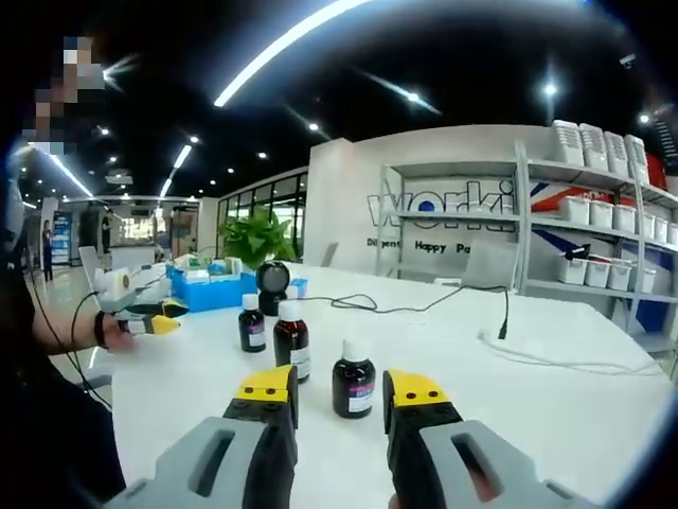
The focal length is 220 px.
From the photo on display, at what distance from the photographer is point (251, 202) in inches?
222.47

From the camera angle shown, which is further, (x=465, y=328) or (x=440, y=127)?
(x=440, y=127)

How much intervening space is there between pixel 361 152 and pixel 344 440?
3577 millimetres

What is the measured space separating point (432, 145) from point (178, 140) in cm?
435.9

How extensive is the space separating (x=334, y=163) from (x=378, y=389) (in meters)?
3.55

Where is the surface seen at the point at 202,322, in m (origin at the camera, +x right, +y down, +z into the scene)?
(-0.337, 0.142, 0.427)

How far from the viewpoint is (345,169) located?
10.884 feet

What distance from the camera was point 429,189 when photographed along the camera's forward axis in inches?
102.67

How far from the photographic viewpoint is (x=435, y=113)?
2.33 metres

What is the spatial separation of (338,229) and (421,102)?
7.187ft

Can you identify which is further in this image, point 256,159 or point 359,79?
point 256,159

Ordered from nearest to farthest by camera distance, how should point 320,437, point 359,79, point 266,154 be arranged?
point 320,437 → point 359,79 → point 266,154

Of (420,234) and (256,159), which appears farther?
(256,159)

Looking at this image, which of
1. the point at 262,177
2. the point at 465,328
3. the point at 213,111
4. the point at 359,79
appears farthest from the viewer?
the point at 262,177

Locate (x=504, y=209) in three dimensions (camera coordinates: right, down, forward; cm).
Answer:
(178.4, -59.7, 206.2)

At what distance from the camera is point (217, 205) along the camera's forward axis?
6.31m

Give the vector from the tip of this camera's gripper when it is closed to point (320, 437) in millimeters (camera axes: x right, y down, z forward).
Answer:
(-40, 125, 49)

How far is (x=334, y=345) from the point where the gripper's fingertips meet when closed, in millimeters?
295

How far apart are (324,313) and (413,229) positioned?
7.993ft

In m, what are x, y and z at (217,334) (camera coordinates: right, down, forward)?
(-0.267, 0.148, 0.385)

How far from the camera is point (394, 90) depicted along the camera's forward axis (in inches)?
80.68

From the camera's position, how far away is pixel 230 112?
2439 mm

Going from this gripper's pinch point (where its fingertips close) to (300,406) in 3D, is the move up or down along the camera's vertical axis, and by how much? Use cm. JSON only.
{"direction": "down", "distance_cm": 11.8}

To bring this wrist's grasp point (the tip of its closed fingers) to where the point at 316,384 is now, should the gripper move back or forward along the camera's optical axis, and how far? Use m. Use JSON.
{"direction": "forward", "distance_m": 0.147}

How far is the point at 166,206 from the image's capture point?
4.88 metres

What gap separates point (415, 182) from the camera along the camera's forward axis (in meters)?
2.70

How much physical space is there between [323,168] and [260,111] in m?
1.43
